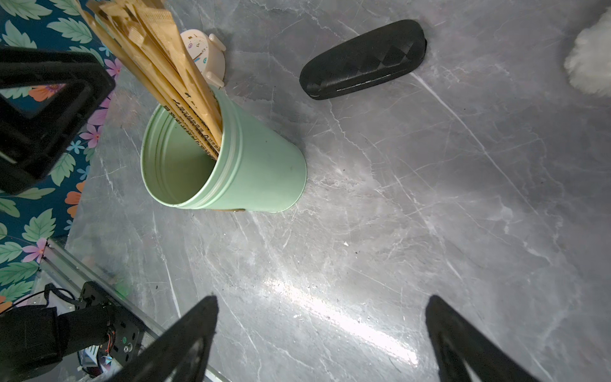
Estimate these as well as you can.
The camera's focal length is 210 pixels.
Question: Left or right of the gripper: the container at pixel (255, 178)? Reply in plain English.
Answer: I'd say left.

Question: How far must the jaws travel forward to reach the level of the container at pixel (255, 178)? Reply in plain English.
Answer: It's 13.0cm.

